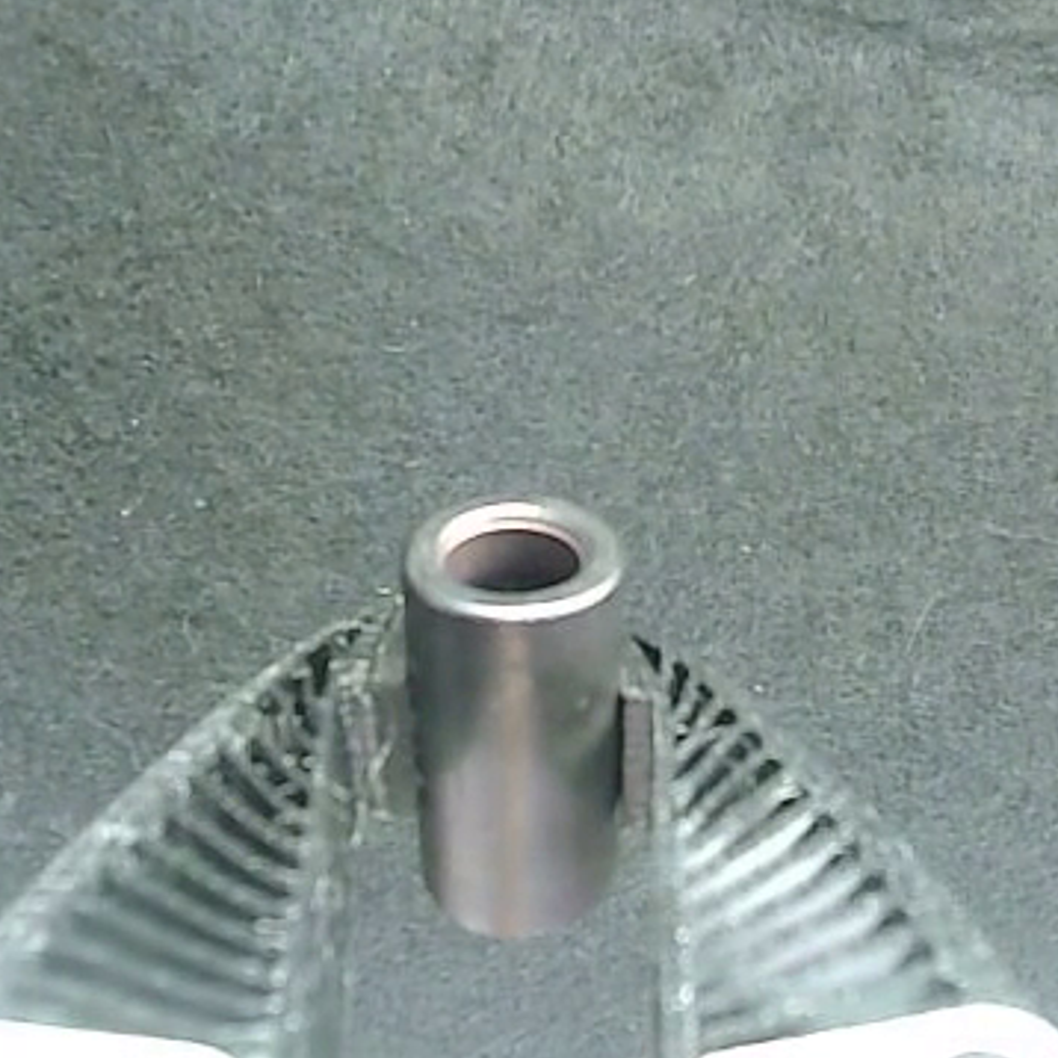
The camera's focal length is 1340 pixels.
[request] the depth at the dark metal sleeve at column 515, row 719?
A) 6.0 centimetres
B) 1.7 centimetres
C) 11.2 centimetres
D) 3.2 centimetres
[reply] C)
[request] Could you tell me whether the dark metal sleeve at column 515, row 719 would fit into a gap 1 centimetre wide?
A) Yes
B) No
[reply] B)
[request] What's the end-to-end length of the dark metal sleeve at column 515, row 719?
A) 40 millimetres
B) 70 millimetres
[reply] A)
